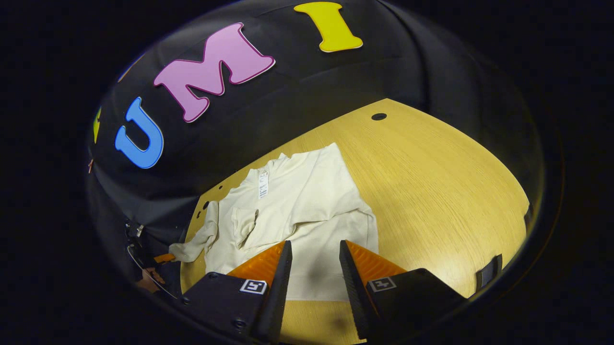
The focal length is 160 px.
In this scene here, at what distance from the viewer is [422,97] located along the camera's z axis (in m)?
0.46

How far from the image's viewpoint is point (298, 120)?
546 millimetres

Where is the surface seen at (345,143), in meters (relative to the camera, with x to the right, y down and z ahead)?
(0.112, -0.109, 0.439)

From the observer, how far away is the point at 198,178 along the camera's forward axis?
0.60 metres

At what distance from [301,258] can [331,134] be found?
0.44m

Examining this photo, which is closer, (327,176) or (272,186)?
(327,176)

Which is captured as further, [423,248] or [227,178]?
[227,178]

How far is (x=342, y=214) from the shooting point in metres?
0.27

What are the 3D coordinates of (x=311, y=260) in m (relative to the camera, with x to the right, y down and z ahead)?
(0.006, 0.164, 0.229)

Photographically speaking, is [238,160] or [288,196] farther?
[238,160]

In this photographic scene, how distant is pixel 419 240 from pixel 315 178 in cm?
26.0

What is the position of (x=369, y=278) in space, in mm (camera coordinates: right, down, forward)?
(40, 75, 73)

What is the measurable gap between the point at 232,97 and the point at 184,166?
397 millimetres

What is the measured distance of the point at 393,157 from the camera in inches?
12.43

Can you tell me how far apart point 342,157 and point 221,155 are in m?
0.47

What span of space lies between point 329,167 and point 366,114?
324mm

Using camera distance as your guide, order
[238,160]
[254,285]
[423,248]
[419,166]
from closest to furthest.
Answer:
[254,285], [423,248], [419,166], [238,160]

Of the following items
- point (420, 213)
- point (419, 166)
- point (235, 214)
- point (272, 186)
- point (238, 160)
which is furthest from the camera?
point (238, 160)

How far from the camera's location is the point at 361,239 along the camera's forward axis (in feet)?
0.73

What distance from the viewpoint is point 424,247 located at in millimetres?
159

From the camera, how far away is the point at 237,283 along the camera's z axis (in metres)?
0.06

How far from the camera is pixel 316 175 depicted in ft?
1.18

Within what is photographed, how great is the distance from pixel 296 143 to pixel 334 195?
349mm
